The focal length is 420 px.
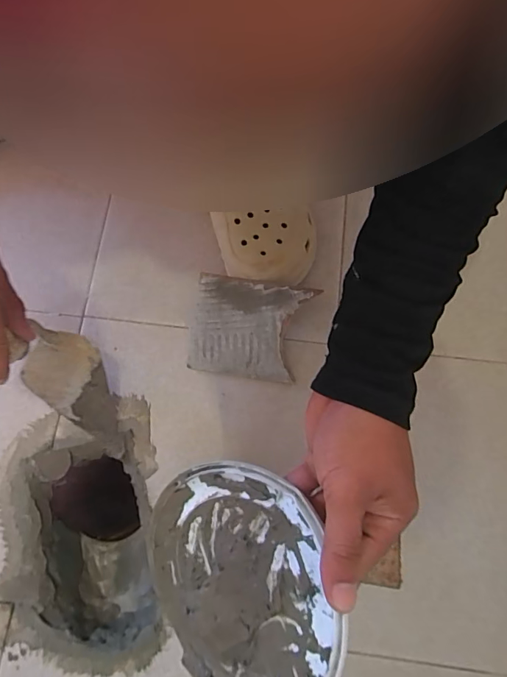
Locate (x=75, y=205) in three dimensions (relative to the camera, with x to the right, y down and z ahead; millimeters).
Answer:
(-226, -168, 529)

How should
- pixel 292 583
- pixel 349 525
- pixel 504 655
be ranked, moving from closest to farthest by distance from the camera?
pixel 349 525, pixel 292 583, pixel 504 655

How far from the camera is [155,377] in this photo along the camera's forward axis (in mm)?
477

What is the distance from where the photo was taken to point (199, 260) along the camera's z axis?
511 millimetres

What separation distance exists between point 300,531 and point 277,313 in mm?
227

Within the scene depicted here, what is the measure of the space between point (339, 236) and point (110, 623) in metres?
0.507

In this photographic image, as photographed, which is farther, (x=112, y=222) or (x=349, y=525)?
(x=112, y=222)

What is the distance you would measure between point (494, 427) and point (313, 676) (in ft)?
1.030

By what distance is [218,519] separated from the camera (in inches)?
12.62

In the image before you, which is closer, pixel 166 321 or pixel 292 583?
pixel 292 583

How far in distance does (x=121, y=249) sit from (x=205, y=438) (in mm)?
251

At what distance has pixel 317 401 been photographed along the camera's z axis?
0.284 metres

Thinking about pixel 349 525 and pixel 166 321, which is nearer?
pixel 349 525

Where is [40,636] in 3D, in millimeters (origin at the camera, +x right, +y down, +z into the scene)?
(-205, 286, 412)

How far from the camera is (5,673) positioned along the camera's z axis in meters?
0.405

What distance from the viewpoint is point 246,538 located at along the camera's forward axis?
30.8 centimetres

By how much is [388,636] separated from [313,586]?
0.205m

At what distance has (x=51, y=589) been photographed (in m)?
0.433

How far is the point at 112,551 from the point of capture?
49.6cm

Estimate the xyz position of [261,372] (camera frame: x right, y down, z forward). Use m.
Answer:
(0.009, 0.038, 0.469)

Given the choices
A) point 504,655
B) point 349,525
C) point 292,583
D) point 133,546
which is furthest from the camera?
point 133,546

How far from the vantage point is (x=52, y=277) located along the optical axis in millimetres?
505

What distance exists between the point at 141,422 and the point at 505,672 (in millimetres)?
414
